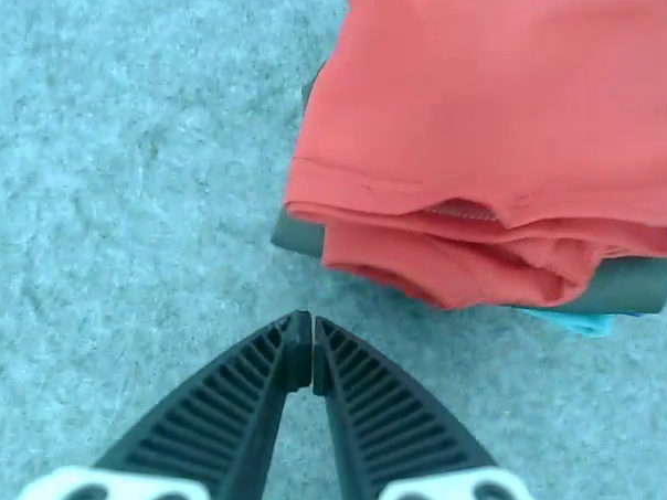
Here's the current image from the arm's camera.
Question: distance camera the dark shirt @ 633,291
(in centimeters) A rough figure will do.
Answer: Somewhere near 18 cm.

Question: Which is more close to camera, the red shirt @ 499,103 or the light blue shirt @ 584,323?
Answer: Should be the red shirt.

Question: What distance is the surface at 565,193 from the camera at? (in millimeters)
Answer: Looks like 142 mm.

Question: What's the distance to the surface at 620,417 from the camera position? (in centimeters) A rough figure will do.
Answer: The camera is 23 cm from the surface at 620,417.

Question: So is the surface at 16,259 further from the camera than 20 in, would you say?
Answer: no

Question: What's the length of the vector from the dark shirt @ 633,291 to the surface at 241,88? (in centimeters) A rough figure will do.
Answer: That's roughly 20 cm.

